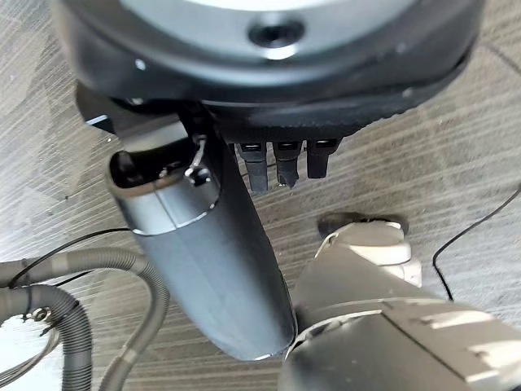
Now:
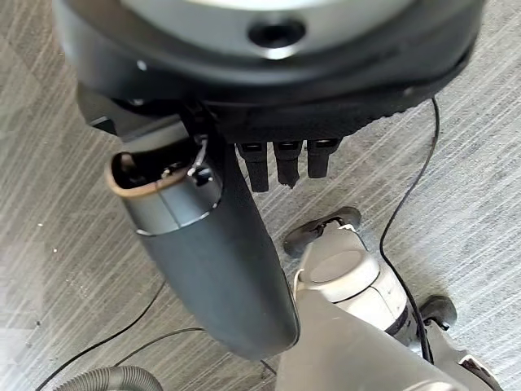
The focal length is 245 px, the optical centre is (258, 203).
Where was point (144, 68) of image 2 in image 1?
on the gripper
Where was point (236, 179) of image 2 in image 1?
on the gripper
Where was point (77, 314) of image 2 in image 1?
[106, 204]
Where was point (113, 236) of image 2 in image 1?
hidden
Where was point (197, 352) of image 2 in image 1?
hidden
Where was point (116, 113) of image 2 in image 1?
on the gripper
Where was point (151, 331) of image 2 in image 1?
hidden
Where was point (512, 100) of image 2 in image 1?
out of view
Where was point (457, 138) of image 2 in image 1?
out of view
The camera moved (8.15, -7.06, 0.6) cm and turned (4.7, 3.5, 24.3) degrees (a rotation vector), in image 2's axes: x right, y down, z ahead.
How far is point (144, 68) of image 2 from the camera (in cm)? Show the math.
Same point in image 1: it moves with the camera, so can't triangulate
Depth by eye ≈ 4.8 cm
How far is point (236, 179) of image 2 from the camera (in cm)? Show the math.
Same point in image 1: it moves with the camera, so can't triangulate
Depth by eye ≈ 7.5 cm
